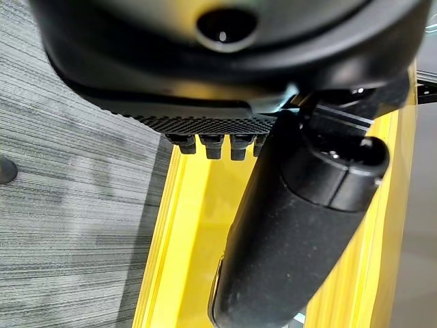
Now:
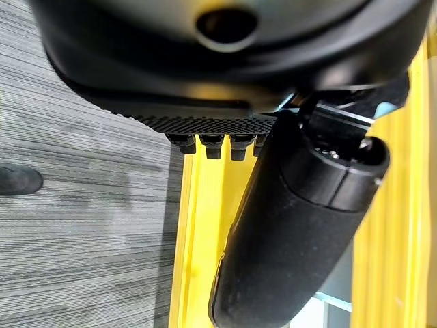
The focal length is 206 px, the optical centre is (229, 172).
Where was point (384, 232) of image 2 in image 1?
[339, 270]
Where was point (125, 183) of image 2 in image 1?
[105, 182]
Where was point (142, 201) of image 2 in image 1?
[119, 203]
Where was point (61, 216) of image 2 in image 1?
[32, 210]
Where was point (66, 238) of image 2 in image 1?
[34, 233]
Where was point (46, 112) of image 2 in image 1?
[31, 102]
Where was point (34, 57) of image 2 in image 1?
[26, 44]
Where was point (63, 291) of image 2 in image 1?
[23, 287]
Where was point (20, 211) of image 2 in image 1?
out of view
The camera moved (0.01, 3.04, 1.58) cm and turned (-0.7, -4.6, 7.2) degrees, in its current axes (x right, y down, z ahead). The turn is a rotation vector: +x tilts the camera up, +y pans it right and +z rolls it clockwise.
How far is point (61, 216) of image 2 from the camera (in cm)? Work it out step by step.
Same point in image 1: (32, 210)
Lens distortion: small
With the camera's turn undone = (32, 210) rotated by (0.7, 4.6, -7.2) degrees = (67, 227)
Shift in y = 227 − 216 = 11 px
Pixels from centre = 227 − 172 = 55 px
Depth = (focal length × move down − pixels from centre × move ahead) ÷ shift = (206 × 3.04 − 55 × 1.58) ÷ 11 = (626.24 − 86.9) ÷ 11 = 539.34 ÷ 11 = 49.0 cm
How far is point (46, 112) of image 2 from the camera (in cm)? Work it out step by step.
Same point in image 1: (31, 102)
Lens distortion: small
With the camera's turn undone = (31, 102) rotated by (0.7, 4.6, -7.2) degrees = (53, 127)
Shift in y = 127 − 112 = 15 px
Pixels from centre = 127 − 172 = -45 px
Depth = (focal length × move down − pixels from centre × move ahead) ÷ shift = (206 × 3.04 − (-45) × 1.58) ÷ 15 = (626.24 − (-71.1)) ÷ 15 = 697.34 ÷ 15 = 46.5 cm
